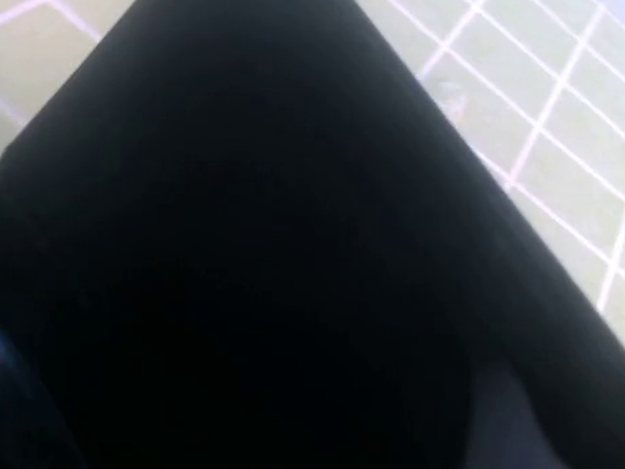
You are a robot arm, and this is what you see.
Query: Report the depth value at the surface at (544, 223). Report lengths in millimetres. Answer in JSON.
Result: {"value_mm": 269}
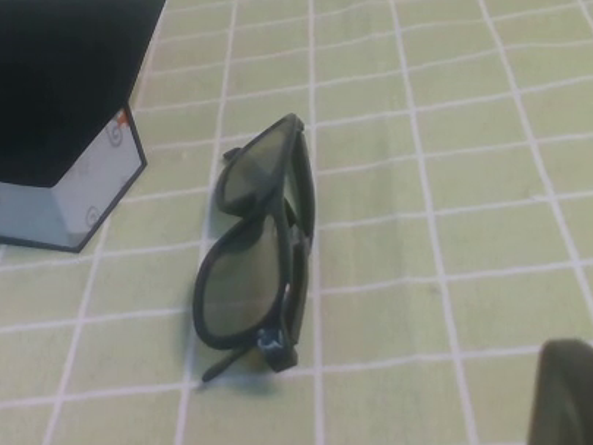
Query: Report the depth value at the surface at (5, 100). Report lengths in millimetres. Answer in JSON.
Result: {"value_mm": 419}
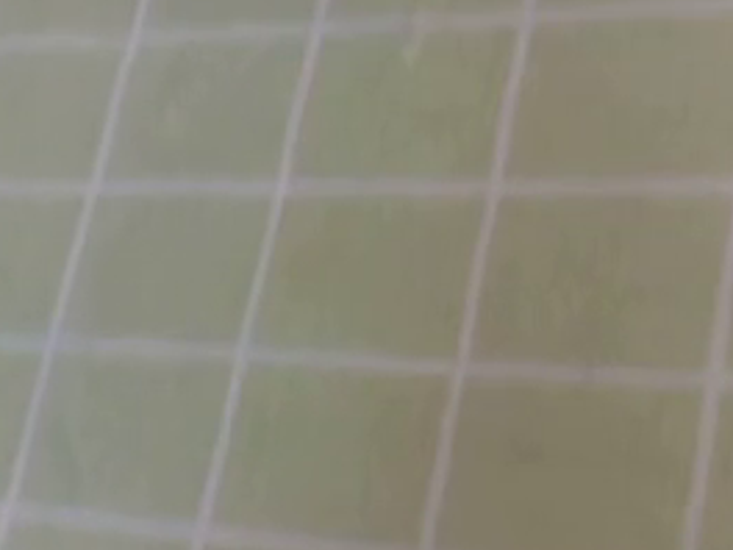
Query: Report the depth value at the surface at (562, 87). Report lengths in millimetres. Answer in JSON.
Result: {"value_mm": 337}
